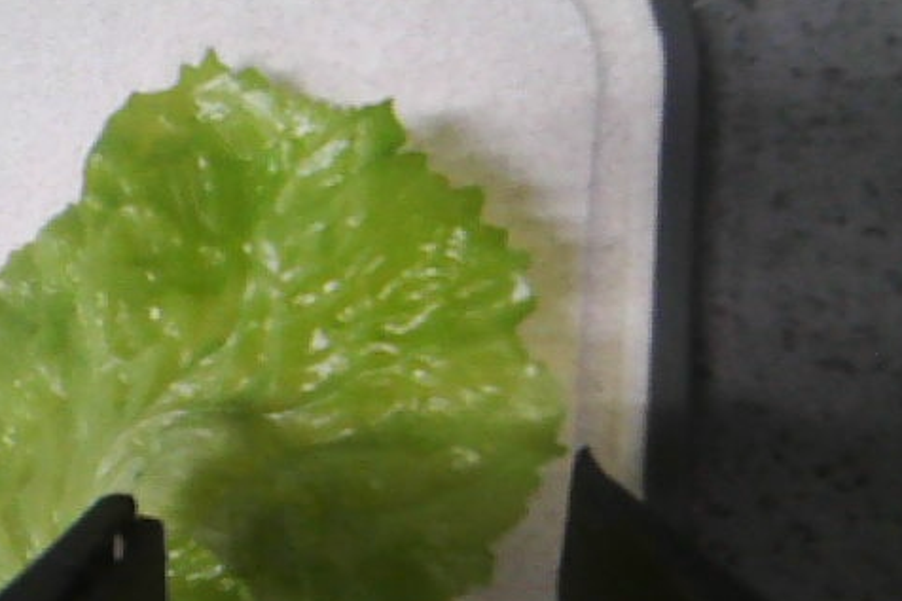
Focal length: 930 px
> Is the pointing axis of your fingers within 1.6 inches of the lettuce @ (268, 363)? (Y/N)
Y.
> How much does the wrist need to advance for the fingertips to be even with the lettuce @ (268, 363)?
That'd be 3 centimetres.
